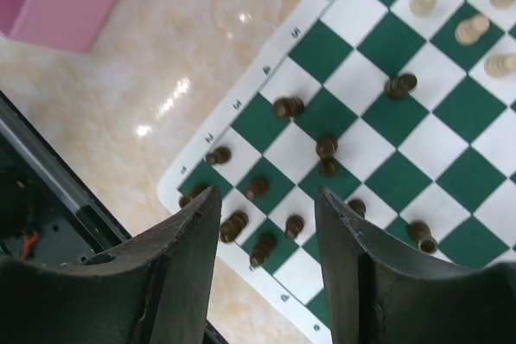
Which way should the board seen at <454, 156> slide to reach the farther side edge of the photo, left or right?
left
Poking the board seen at <454, 156> so it moves away from the image's vertical centre line: right or left side?
left
